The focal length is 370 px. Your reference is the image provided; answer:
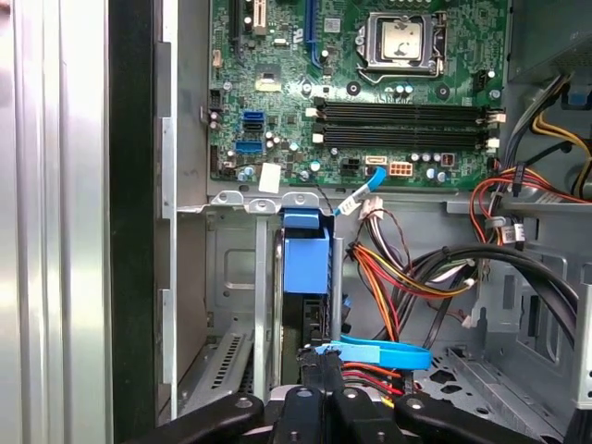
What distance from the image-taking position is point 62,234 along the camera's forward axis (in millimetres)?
336

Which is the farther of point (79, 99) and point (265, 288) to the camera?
point (79, 99)

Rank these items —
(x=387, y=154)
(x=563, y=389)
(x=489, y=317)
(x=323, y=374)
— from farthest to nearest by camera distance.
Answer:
(x=387, y=154)
(x=489, y=317)
(x=563, y=389)
(x=323, y=374)

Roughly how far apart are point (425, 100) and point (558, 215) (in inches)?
5.40

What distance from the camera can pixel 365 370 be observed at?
0.186 m

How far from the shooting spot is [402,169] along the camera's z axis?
308 millimetres

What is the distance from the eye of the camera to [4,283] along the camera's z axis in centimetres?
33.9

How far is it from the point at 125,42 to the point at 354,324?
0.277 m

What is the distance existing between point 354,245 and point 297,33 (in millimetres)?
185

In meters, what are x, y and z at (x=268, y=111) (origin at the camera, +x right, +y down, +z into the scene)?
(-0.023, -0.098, 0.311)

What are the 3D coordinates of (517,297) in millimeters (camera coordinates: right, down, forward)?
(170, 54, 278)

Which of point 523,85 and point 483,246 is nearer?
point 483,246

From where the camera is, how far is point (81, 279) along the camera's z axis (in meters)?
0.339

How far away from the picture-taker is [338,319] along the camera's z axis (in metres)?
0.189

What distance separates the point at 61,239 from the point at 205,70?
0.668 ft

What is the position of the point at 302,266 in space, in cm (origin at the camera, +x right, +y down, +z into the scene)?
(0.3, 1.9, 17.6)

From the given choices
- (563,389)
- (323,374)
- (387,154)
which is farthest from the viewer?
(387,154)

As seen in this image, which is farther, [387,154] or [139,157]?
[387,154]

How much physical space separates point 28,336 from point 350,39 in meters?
0.400

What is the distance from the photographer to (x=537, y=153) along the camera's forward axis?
32.3 cm

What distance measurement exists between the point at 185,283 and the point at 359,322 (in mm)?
162

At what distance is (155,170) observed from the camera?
160 mm

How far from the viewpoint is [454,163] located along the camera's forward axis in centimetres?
31.2
